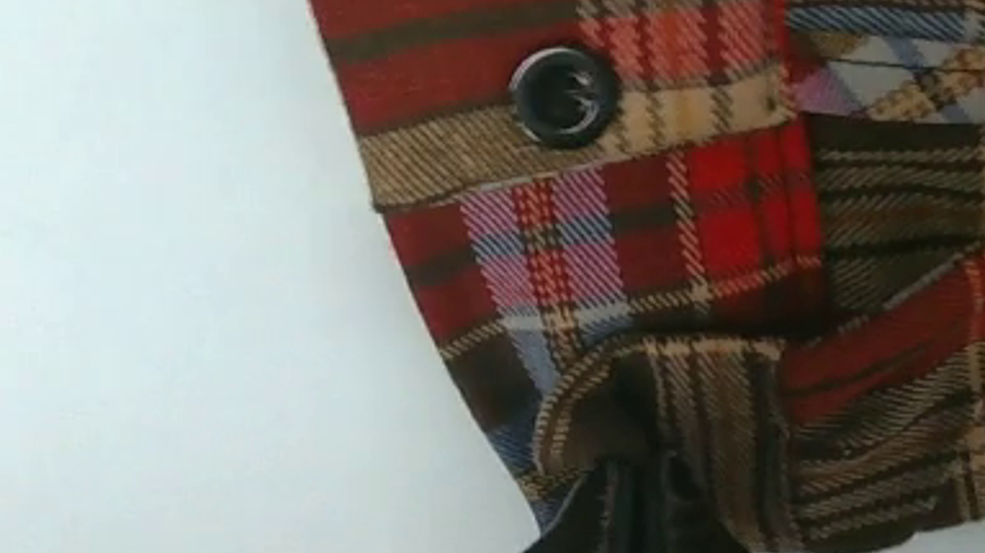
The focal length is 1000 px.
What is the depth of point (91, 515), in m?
0.159
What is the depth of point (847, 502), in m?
0.145
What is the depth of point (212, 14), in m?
0.124
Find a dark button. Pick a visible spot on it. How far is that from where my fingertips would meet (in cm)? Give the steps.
Where the fingertips would meet: at (633, 451), depth: about 14.9 cm
Dark button: at (561, 91), depth: about 11.5 cm
Forward = object depth - fingertip depth = 11.5 - 14.9 = -3.4 cm
Right of the fingertips: about -0.8 cm
Down from the fingertips: about -4.5 cm
Straight-line distance = sqrt(forward^2 + right^2 + down^2) = sqrt((-3.4)^2 + (-0.8)^2 + (-4.5)^2) = 5.7 cm
